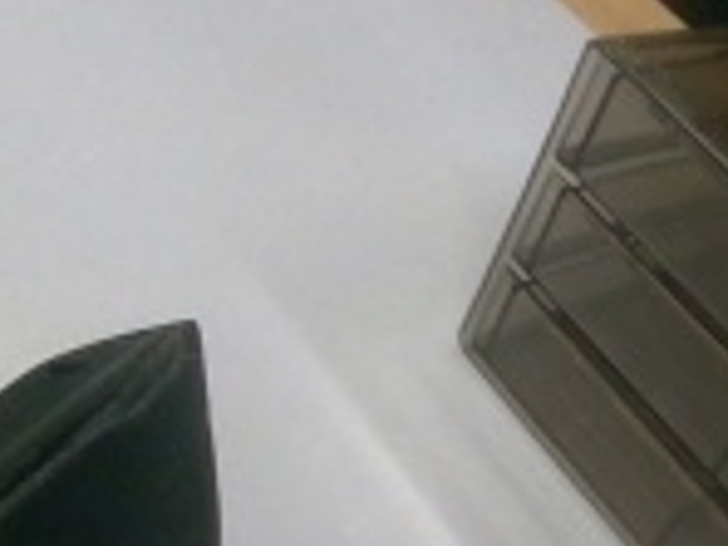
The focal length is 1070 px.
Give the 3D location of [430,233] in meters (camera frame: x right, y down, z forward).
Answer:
(0.022, -0.012, 0.337)

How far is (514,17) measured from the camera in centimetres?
44.5

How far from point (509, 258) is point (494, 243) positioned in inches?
2.40

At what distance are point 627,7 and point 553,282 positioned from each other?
29.2cm

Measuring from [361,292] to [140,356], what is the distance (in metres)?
0.23

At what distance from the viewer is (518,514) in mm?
267

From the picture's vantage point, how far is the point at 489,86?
1.329 feet

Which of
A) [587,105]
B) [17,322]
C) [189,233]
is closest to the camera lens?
[587,105]

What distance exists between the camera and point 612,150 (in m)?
0.24

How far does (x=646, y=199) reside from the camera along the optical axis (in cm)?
23.8

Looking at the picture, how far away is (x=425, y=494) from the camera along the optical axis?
26.7 cm

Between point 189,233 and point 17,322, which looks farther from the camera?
point 189,233

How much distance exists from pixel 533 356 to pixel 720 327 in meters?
0.06

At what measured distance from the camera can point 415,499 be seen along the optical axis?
0.869 feet

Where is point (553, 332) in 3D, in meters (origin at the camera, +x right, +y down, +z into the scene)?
(0.049, 0.015, 0.273)

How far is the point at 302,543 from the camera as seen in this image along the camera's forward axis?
0.25 meters

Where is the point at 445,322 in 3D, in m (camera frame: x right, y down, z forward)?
(0.024, 0.014, 0.312)

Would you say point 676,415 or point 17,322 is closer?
point 676,415

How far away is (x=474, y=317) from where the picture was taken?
0.30m

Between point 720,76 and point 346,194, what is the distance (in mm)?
127

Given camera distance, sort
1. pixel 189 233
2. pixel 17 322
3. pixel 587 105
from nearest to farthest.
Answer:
1. pixel 587 105
2. pixel 17 322
3. pixel 189 233

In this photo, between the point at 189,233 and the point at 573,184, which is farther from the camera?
the point at 189,233

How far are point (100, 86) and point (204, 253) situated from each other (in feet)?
0.24
